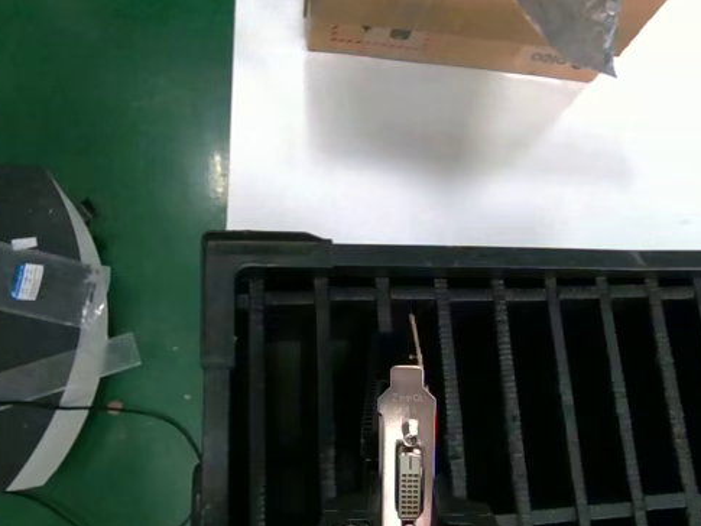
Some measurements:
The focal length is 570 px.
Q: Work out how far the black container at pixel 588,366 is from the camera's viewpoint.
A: 398 mm
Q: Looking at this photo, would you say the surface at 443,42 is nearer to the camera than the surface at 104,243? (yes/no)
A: yes
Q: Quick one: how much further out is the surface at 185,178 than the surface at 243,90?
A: 683 mm
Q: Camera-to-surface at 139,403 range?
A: 1073 mm
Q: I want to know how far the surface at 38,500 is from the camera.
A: 1005 mm
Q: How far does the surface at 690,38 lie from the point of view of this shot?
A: 643 mm
